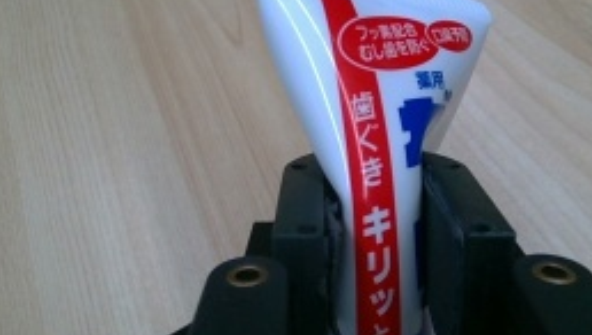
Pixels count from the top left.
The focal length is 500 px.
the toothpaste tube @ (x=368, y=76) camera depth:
3 inches
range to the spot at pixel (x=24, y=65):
9 inches
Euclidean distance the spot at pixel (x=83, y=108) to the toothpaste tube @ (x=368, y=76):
7 inches
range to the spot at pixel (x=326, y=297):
3 inches
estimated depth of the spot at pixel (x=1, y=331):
7 inches
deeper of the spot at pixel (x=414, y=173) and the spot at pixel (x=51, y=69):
The spot at pixel (x=51, y=69)
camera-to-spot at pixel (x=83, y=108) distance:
9 inches
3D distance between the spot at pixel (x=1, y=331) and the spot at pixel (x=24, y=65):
5 inches
